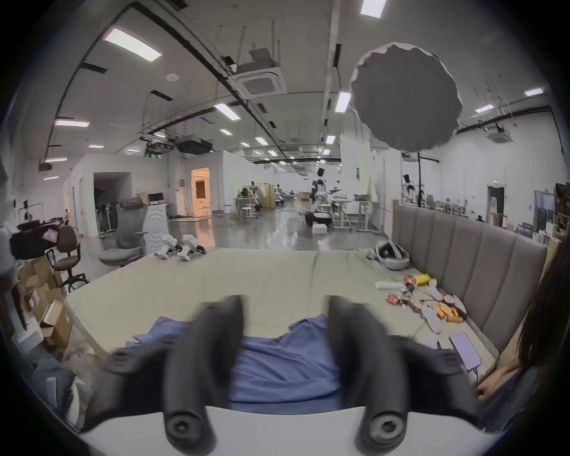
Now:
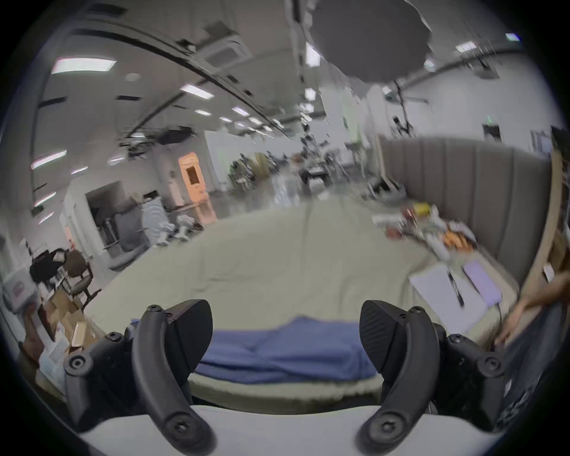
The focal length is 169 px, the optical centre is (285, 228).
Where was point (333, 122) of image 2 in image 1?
[346, 170]
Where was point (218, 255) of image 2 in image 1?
[220, 288]
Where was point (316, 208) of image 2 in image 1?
[322, 259]
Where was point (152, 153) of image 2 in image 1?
[168, 156]
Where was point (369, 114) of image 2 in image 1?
[382, 170]
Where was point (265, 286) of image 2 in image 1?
[268, 334]
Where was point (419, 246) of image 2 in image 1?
[414, 315]
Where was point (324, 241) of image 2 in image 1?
[328, 298]
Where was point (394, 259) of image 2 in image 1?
[391, 326]
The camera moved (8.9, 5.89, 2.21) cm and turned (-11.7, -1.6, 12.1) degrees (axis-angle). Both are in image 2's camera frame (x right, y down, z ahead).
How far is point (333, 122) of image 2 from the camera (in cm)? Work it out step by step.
In image 1: (346, 170)
Lens distortion: too large to triangulate
Estimated depth ≈ 504.3 cm
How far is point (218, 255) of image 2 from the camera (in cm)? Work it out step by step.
In image 1: (220, 288)
Lens distortion: too large to triangulate
Estimated depth ≈ 81.9 cm
